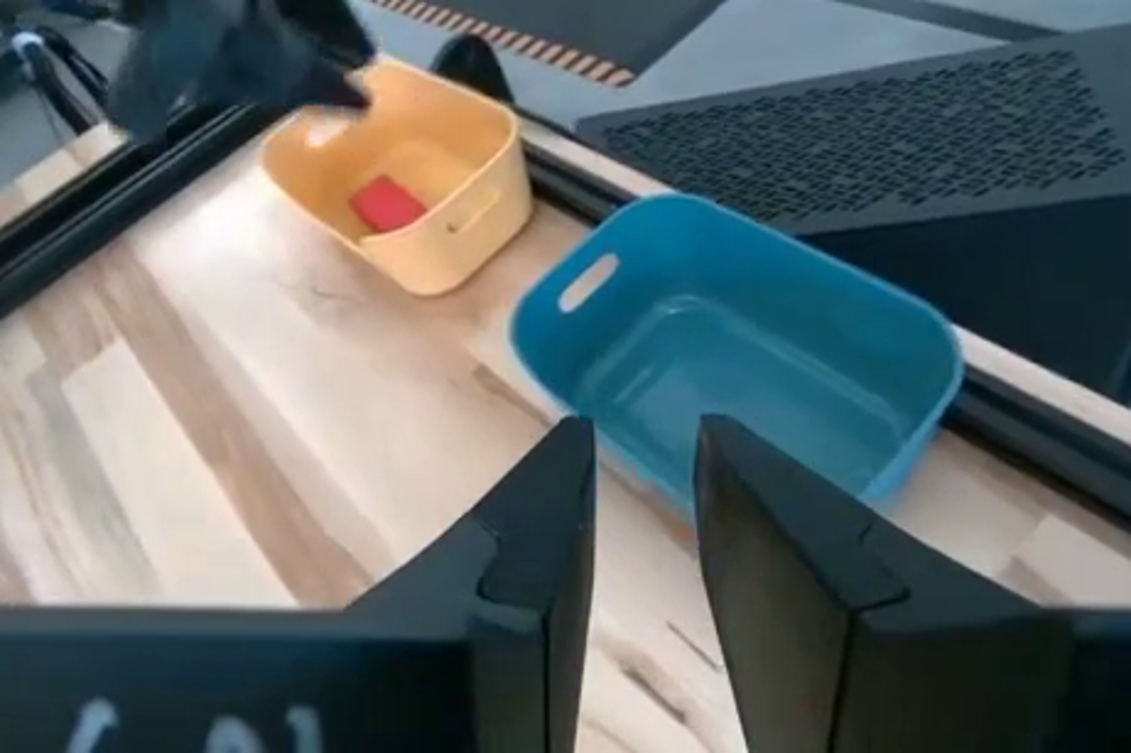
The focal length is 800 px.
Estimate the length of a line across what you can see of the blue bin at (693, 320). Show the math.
Actual span ≈ 11.3 cm
Edges: (668, 493), (789, 239)
Span in pixels = √((789 - 668)² + (493 - 239)²) = 281 px
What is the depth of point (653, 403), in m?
0.351
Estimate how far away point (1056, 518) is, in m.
0.277
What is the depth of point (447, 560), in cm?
6.6
